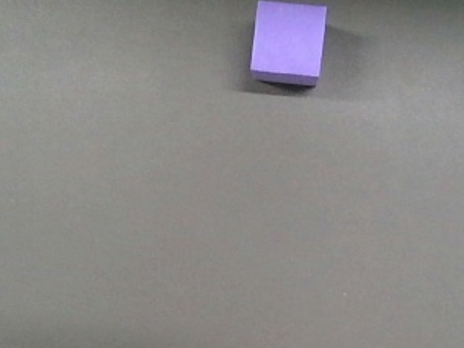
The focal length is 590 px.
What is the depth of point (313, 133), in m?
0.583
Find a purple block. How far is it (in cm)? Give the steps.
Position in the image: (290, 31)
Endpoints: (253, 39), (323, 46)
Size in pixels = sqrt((323 - 253)^2 + (46 - 39)^2) = 70 px
Real size: about 6.1 cm
Depth = focal length * real size / size in pixels = 590 * 6.1 / 70 = 51.4 cm
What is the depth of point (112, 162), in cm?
59.8
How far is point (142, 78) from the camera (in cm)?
58.4
